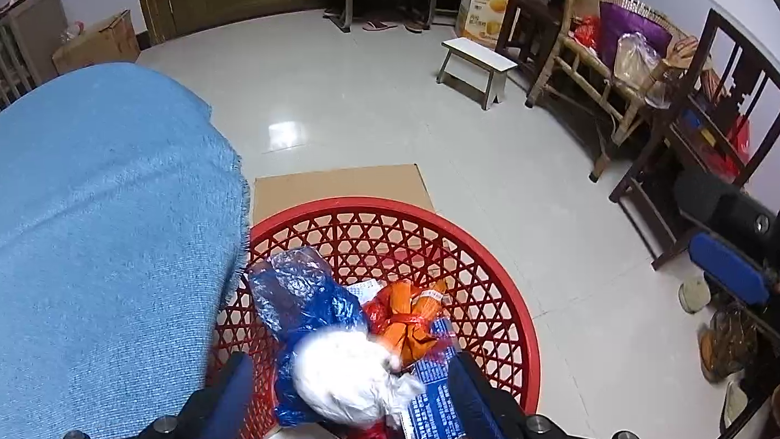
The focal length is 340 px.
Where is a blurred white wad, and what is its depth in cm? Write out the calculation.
Location: (344, 377)
Opposite edges: (320, 415), (384, 346)
Size in pixels = √((384 − 320)² + (415 − 346)²) = 94 px
True size ≈ 6.1 cm
Distance from the camera = focal length × true size ÷ size in pixels = 340 × 6.1 ÷ 94 = 22.1 cm
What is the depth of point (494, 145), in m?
1.164
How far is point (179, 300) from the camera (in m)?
0.161
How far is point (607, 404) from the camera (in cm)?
68.4
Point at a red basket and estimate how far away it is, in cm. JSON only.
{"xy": [509, 300], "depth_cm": 22.8}
